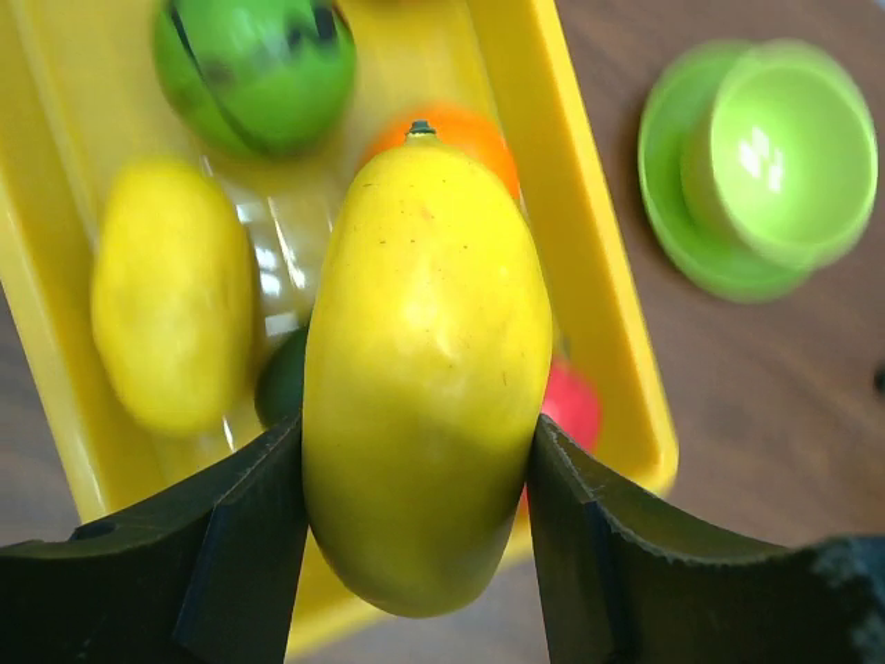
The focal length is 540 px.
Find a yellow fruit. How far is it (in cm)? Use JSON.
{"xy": [173, 291], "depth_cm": 20.0}
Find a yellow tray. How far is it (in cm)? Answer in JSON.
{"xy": [85, 109], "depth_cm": 24.8}
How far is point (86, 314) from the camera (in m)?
0.221
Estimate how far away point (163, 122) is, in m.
0.257
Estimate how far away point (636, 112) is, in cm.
32.6
